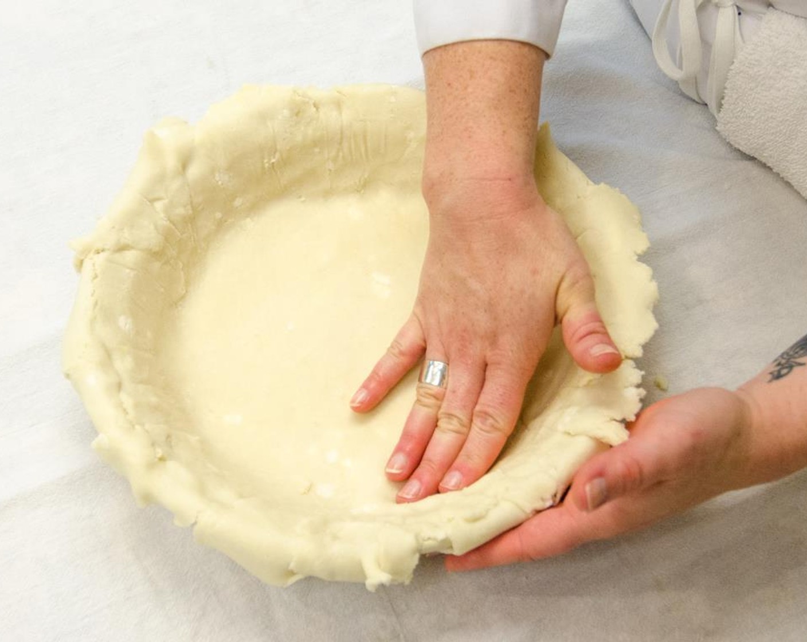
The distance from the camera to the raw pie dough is fifty-five centimetres.
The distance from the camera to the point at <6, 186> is sixty-one centimetres.
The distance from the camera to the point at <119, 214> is fifty centimetres.
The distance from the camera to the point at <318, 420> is fifty-two centimetres.
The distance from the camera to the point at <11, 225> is fifty-nine centimetres.
